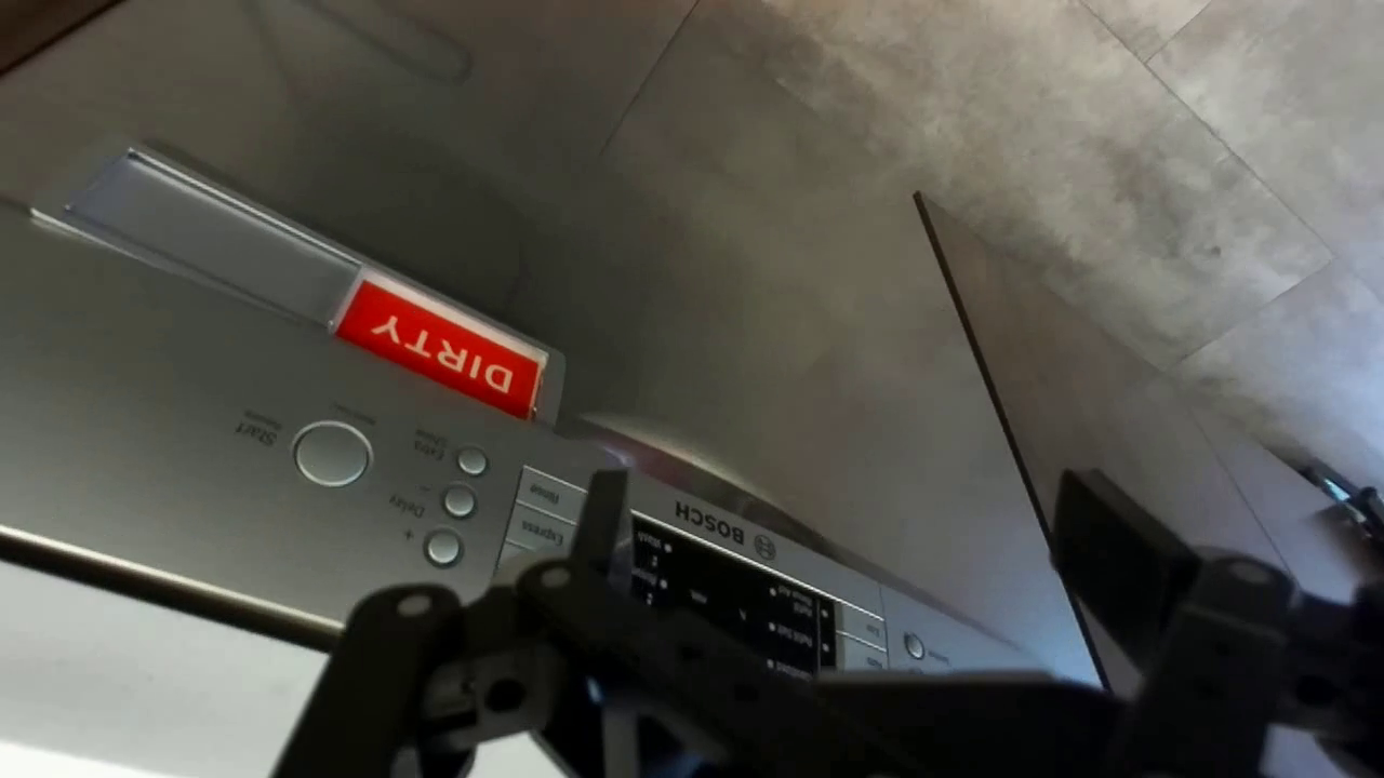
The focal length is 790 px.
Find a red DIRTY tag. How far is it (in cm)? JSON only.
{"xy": [439, 345], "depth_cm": 30.8}
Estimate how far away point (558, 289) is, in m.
0.38
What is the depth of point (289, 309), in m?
0.27
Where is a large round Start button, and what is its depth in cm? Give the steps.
Position in the image: (334, 454)
Endpoints: (297, 436), (365, 470)
Apparent size = sqrt((365 - 297)^2 + (470 - 436)^2) = 76 px
Real size ≈ 2.2 cm
Depth = focal length * real size / apparent size = 790 * 2.2 / 76 = 22.9 cm
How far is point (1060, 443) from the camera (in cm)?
62.7
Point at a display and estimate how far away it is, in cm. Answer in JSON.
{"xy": [746, 593], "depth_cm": 31.5}
